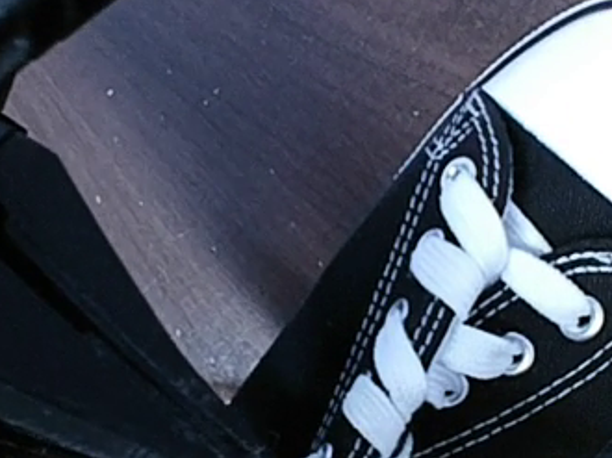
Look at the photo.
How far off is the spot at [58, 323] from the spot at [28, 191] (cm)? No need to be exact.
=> 2 cm
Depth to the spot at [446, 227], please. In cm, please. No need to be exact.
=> 13 cm
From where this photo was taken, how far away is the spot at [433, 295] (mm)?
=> 124 mm
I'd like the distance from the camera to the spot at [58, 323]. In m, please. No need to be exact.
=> 0.09 m
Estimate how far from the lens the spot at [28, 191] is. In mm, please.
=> 92 mm
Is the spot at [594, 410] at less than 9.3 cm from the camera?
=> no
